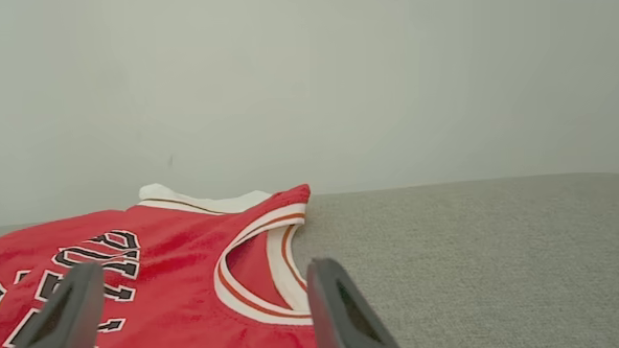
I need the actual distance from the point at (207, 3) to the point at (210, 226), not the on-screen one. Tell me briefly.
About 29.4 centimetres.
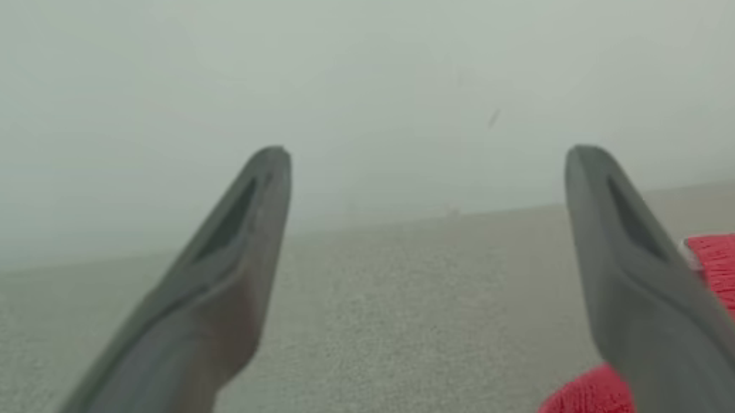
I need the actual distance from the point at (424, 39) to the point at (112, 87), not the on-screen one. Tell me briefly.
About 22.9 centimetres.
